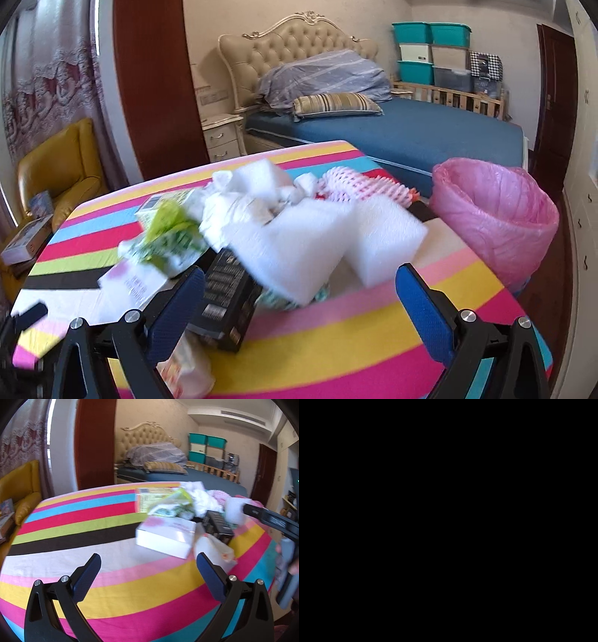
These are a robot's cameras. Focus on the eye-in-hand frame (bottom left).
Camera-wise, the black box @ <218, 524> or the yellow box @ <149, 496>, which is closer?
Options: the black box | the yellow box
the black box
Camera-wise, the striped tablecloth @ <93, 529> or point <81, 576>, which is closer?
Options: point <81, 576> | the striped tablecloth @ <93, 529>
point <81, 576>
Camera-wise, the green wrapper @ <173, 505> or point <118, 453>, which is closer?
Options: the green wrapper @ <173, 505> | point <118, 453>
the green wrapper @ <173, 505>
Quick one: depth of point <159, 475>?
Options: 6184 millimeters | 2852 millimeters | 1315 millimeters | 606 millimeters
1315 millimeters
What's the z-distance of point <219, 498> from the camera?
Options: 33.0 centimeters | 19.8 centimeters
33.0 centimeters
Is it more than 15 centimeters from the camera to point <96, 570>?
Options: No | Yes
No
